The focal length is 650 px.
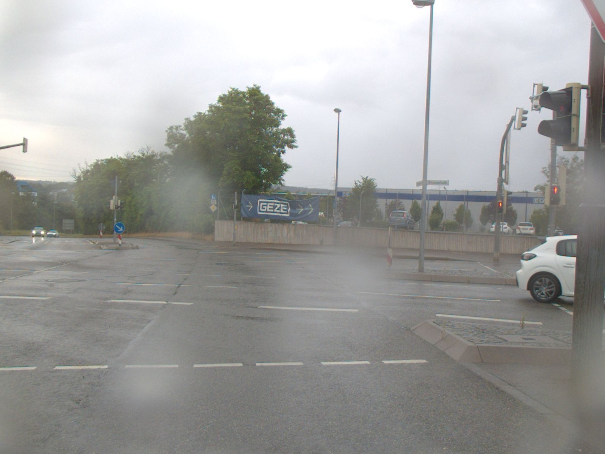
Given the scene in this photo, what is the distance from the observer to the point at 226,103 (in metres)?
48.6

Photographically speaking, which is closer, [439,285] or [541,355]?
[541,355]

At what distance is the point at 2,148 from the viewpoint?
4065 centimetres

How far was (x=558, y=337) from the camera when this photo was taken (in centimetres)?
823

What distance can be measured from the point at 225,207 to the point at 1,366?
43237mm

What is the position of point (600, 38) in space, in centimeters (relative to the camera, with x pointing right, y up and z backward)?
(291, 176, -639)

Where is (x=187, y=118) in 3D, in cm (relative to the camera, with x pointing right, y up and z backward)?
(-1017, 919, -5698)

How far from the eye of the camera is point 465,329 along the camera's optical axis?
28.1ft

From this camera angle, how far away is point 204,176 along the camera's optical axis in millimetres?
51830

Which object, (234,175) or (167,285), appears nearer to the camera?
(167,285)

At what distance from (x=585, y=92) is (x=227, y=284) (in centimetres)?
1060

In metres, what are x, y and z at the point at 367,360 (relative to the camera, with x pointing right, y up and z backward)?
(0.72, -1.41, -7.21)

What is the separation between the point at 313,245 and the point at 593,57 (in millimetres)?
34441

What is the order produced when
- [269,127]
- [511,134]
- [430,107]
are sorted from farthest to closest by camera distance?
1. [269,127]
2. [511,134]
3. [430,107]

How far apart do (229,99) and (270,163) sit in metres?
5.66

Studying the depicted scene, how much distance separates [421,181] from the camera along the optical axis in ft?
67.3

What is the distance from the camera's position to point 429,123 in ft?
65.5

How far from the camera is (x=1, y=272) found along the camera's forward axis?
746 inches

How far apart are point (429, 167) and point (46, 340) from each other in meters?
14.3

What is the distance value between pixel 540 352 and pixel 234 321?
4.50m

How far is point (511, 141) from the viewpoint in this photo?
32550 millimetres

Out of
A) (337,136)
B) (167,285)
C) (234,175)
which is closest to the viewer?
(167,285)

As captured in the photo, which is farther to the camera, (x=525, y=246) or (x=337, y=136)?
(x=337, y=136)
